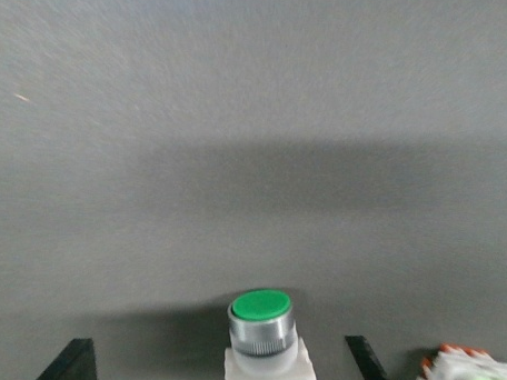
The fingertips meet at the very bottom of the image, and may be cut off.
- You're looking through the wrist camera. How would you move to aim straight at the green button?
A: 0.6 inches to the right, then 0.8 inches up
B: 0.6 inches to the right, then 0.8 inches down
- A
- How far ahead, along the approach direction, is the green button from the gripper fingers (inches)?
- 0.5 inches
